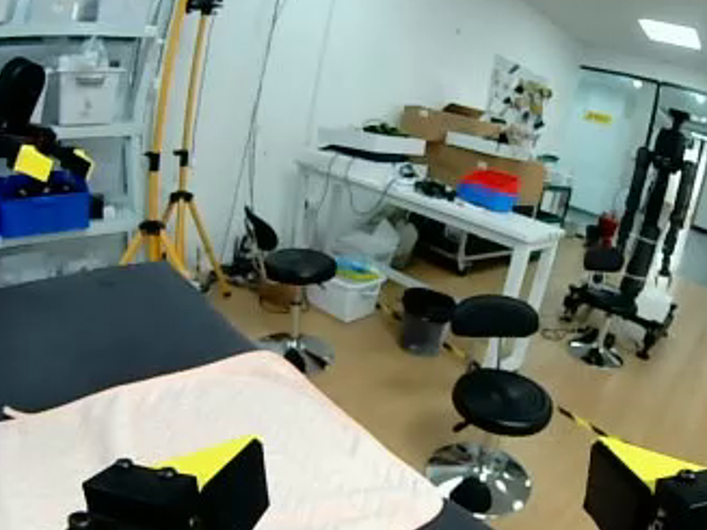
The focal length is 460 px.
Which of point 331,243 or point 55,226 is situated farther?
point 331,243

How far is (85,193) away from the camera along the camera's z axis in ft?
5.303

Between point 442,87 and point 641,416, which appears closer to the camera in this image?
point 641,416

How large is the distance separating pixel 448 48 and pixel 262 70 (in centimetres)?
142.5

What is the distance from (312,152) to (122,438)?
2187 mm

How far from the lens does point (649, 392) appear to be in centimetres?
184.6

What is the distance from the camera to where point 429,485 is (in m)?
0.424

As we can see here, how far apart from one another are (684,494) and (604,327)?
2.445m

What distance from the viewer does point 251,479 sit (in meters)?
0.099

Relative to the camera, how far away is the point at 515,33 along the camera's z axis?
327.1 cm

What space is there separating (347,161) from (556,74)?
2733 mm

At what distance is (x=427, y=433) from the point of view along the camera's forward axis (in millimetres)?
1518

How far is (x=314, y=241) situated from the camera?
2713 millimetres

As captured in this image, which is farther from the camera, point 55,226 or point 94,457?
point 55,226

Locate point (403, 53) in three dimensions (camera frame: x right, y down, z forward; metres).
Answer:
(0.275, -1.366, 2.702)

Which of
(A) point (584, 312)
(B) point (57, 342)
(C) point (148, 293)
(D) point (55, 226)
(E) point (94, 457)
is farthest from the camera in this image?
(A) point (584, 312)

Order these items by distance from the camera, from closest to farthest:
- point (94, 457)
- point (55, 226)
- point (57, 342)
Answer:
point (94, 457) < point (57, 342) < point (55, 226)

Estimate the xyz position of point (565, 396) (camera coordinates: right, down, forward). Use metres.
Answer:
(0.931, 0.588, 1.808)

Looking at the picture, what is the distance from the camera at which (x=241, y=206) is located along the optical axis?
2.404m

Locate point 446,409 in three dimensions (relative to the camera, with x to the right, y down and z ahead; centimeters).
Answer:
(34.6, 55.5, 165.6)

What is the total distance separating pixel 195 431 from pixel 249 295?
6.447 ft

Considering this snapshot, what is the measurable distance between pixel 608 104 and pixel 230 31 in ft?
12.223

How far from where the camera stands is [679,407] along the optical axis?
1.711 m
